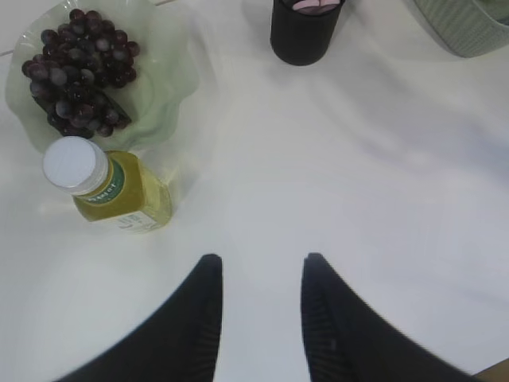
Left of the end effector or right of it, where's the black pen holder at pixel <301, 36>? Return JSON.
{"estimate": "right"}
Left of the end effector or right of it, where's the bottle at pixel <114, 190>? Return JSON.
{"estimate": "left"}
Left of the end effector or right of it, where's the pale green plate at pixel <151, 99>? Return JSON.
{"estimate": "left"}
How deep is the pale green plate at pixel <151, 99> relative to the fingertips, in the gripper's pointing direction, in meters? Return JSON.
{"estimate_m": 0.406}
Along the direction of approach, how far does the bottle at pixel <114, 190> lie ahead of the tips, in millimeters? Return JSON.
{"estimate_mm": 192}
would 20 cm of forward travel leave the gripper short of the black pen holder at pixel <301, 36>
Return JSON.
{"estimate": true}
